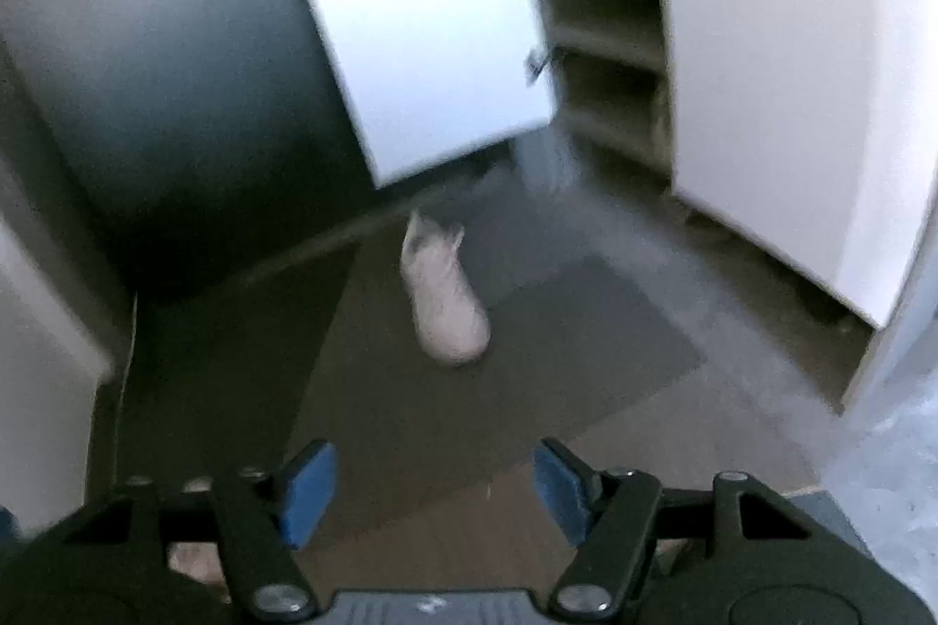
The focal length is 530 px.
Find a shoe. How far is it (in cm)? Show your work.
Pixel: (450, 317)
Edges: (409, 295), (466, 280)
Apparent size = sqrt((466 - 409)^2 + (295 - 280)^2) = 59 px
Real size ≈ 9.7 cm
Distance = focal length * real size / apparent size = 530 * 9.7 / 59 = 87.1 cm
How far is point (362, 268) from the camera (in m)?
1.068
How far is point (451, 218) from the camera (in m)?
1.115
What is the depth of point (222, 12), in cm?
81.9
